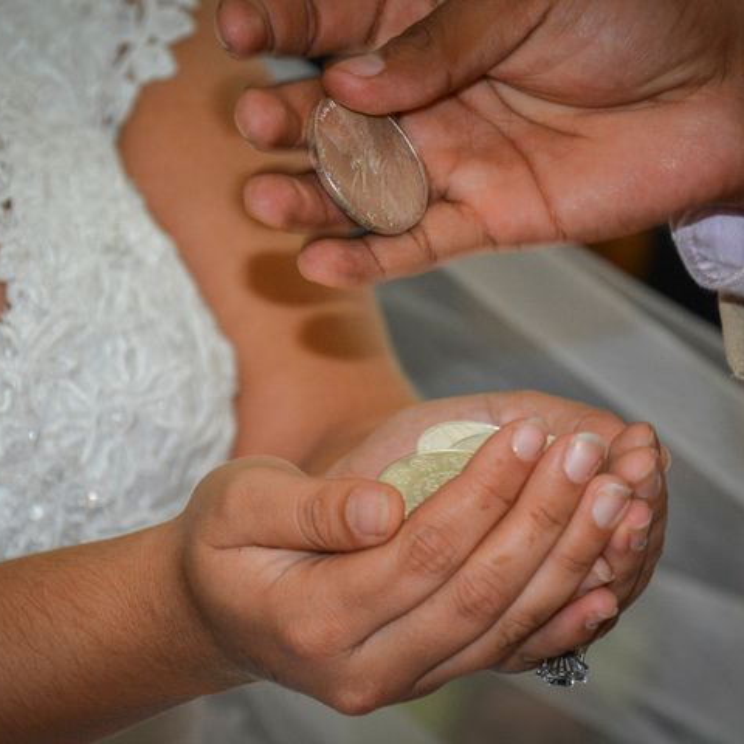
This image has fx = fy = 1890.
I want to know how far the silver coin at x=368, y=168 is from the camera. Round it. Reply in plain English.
The silver coin at x=368, y=168 appears at a camera distance of 44cm.
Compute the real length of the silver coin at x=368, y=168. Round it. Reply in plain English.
The real-world length of the silver coin at x=368, y=168 comes to approximately 4cm.
